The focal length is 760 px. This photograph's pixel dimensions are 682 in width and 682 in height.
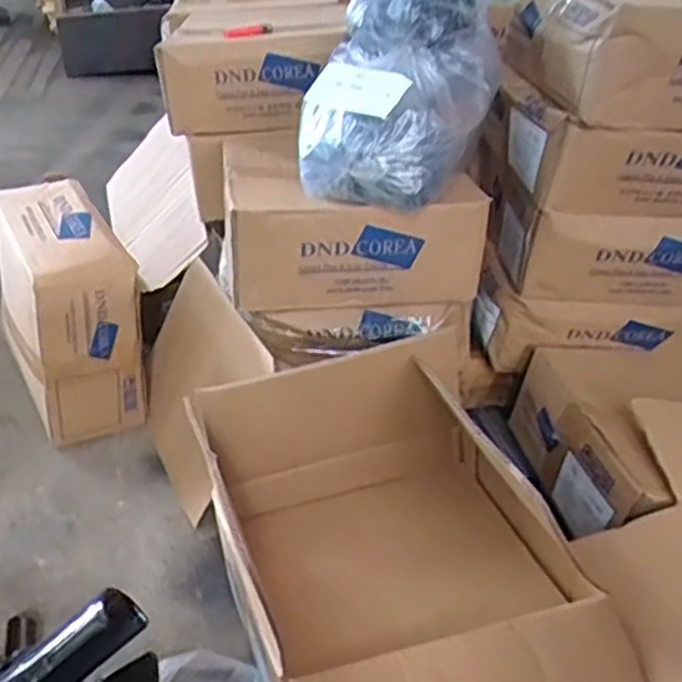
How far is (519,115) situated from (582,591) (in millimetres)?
609

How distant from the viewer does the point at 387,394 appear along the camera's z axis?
90.1cm

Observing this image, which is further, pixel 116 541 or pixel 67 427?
pixel 67 427

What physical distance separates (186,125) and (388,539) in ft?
2.30

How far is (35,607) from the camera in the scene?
0.88 m

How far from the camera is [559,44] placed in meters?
0.97

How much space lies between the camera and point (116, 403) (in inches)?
43.83

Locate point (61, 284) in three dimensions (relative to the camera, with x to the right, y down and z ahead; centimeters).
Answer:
(-36.7, -7.4, 98.6)

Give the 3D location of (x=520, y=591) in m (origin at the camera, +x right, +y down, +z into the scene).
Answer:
(0.185, 0.259, 0.815)

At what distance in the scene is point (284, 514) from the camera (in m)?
0.89

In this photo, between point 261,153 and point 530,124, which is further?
point 261,153

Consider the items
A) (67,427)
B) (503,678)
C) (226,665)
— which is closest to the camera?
(503,678)

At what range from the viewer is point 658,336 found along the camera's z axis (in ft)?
3.55

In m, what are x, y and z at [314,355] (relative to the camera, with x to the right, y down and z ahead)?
(-0.035, 0.020, 1.017)

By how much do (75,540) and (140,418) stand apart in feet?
0.75

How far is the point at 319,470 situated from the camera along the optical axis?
916mm

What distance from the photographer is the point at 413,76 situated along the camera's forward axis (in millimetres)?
941

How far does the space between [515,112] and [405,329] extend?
1.091 ft

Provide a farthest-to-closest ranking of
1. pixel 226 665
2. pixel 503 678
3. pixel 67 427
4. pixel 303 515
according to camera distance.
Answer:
pixel 67 427 → pixel 303 515 → pixel 226 665 → pixel 503 678

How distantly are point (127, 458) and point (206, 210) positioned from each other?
16.25 inches

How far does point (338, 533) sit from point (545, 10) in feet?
2.40

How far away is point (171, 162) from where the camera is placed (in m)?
1.29

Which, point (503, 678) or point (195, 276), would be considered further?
point (195, 276)
